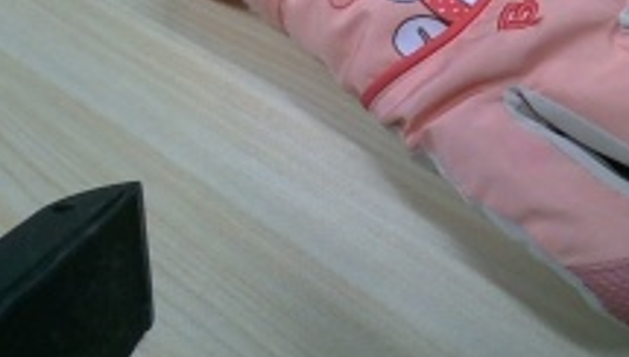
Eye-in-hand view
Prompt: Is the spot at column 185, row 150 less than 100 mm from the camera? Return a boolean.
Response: false

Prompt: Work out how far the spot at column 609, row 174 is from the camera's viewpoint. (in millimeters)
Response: ~121 mm

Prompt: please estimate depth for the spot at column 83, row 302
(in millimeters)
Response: ~78 mm

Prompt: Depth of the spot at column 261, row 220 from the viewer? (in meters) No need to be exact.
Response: ~0.16 m

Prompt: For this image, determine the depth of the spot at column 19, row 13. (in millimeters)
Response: ~223 mm

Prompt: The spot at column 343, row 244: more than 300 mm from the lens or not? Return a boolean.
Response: false

